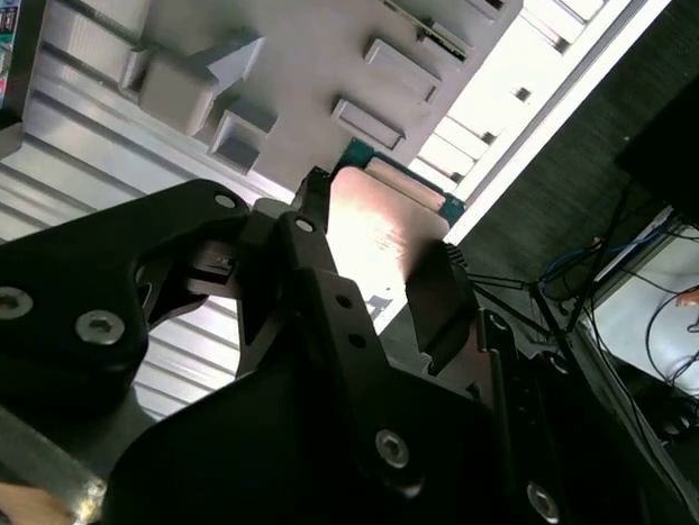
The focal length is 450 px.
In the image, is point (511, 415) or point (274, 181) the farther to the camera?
point (274, 181)

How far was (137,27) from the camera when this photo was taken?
0.316 m

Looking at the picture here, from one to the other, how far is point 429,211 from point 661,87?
1.286m

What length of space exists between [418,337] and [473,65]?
0.823 feet

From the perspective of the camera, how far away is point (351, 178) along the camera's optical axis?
5.41 inches

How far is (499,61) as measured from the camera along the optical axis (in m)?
0.321

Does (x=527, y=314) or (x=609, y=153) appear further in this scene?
(x=527, y=314)

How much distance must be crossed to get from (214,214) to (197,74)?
0.129m

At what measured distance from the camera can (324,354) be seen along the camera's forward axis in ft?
0.245

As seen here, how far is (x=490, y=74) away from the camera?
1.073ft

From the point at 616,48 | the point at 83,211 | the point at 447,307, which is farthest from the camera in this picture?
the point at 83,211

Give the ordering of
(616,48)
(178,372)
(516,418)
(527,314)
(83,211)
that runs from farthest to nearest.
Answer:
(527,314)
(178,372)
(83,211)
(616,48)
(516,418)

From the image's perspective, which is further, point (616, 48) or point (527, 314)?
point (527, 314)

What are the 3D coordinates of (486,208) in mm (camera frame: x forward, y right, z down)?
(385, 118, -47)

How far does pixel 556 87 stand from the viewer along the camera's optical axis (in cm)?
33.0

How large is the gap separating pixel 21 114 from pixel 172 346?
262mm

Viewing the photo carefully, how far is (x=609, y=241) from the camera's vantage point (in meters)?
1.237

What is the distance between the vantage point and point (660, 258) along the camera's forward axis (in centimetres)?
121.3

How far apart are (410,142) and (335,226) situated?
0.742 feet

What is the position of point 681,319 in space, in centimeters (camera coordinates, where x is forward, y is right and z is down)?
(133.3, 99.9, 17.3)

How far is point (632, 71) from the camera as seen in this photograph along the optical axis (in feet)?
3.545

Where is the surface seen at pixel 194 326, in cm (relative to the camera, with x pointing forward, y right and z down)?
(47.1, -16.3, 6.8)

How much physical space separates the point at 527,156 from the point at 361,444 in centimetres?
34.9
